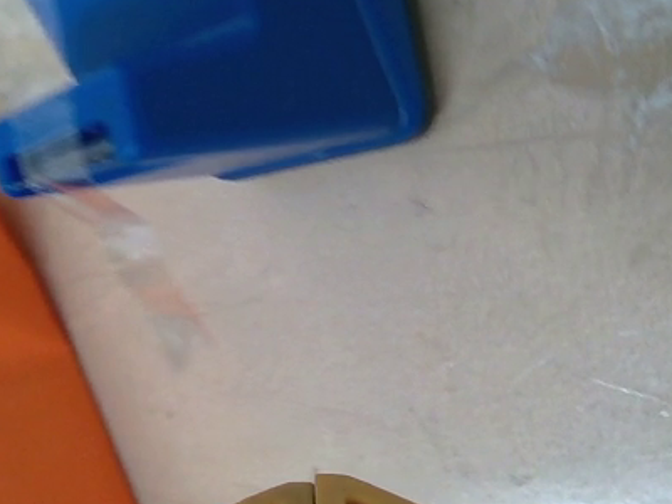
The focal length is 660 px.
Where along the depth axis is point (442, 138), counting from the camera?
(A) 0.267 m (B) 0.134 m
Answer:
(B) 0.134 m
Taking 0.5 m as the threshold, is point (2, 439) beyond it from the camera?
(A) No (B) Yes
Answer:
(A) No
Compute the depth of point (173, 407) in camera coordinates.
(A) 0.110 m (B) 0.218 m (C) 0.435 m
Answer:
(B) 0.218 m
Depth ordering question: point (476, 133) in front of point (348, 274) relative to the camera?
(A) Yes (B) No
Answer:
(A) Yes
